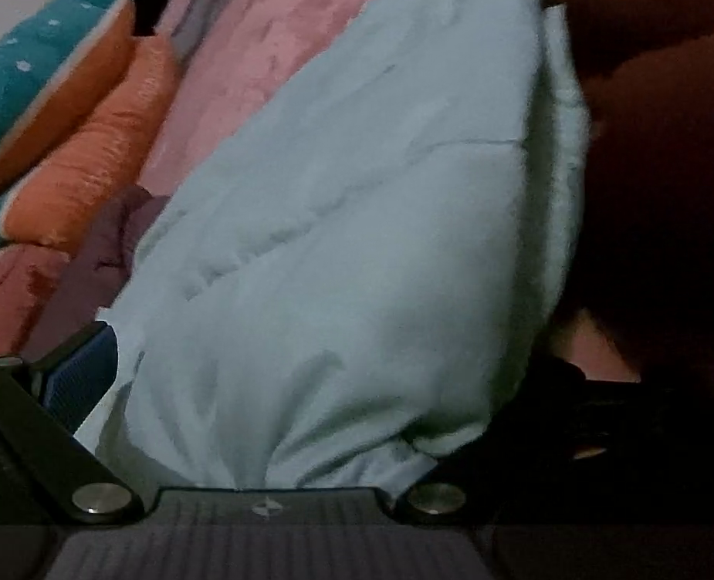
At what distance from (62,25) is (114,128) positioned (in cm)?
28.6

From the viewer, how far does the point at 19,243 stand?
3.094ft

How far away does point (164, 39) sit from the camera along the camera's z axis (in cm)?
135.7

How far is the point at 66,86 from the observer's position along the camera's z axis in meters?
0.999

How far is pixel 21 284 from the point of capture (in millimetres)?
901

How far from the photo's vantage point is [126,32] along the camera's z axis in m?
1.171

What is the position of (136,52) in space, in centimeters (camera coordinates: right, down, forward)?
(-52.8, -56.7, 122.4)

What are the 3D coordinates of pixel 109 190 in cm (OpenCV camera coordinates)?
(-48.7, -18.9, 104.5)

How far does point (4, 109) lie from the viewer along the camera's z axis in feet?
2.959

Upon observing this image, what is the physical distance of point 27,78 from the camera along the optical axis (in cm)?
95.0

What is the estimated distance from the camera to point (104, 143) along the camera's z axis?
1.073 meters

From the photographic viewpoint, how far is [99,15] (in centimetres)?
111.6

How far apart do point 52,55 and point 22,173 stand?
0.267m

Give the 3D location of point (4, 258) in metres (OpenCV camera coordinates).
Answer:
(-0.639, -0.041, 0.904)
